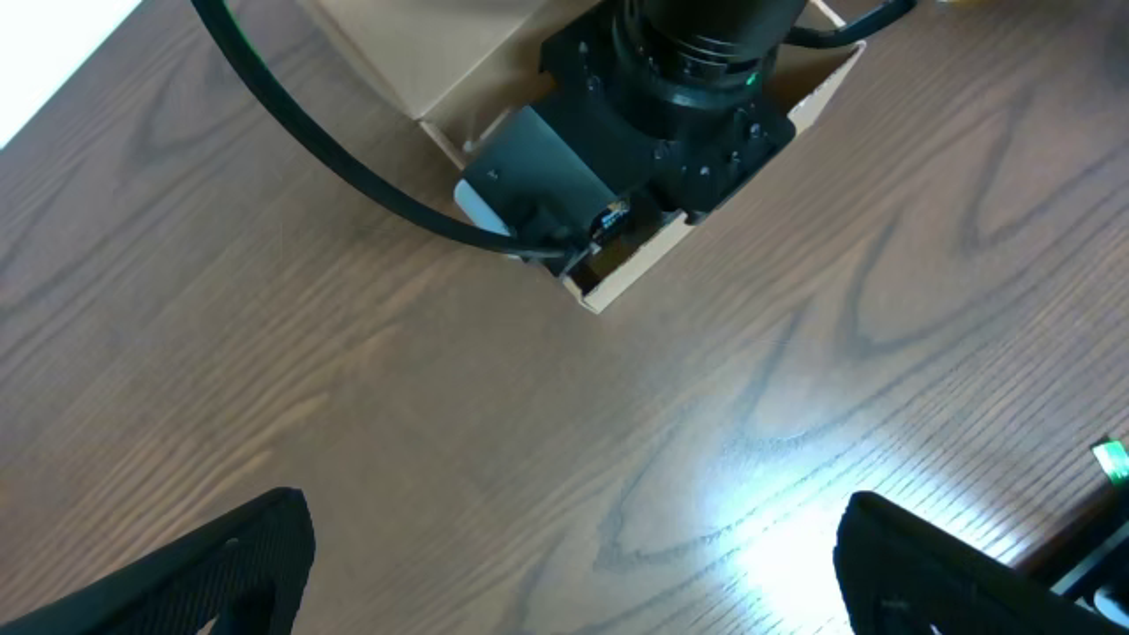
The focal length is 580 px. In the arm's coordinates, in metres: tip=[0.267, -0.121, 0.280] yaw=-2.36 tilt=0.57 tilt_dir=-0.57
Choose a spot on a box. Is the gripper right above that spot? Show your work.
Box: pixel (445, 53)
Going straight down, the gripper lands at: (627, 412)
Offset right in the picture ≈ -0.096 m
Offset up in the picture ≈ 0.200 m
Picture right, in the arm's axes = (cos(yaw), sin(yaw)) = (cos(-2.36), sin(-2.36)) = (-0.710, -0.704)
Picture up, in the arm's axes = (-sin(yaw), cos(yaw)) = (0.704, -0.710)
Move = offset right × picture right + offset up × picture up = -0.096 × (-0.710, -0.704) + 0.200 × (0.704, -0.710) = (0.209, -0.074) m
Goal = tip + move = (0.267, -0.121) + (0.209, -0.074) = (0.476, -0.195) m
Distance to move = √(0.209² + (-0.074)²) = 0.222 m
Lined up (within 0.02 m)? 0.222 ≥ 0.02, so no
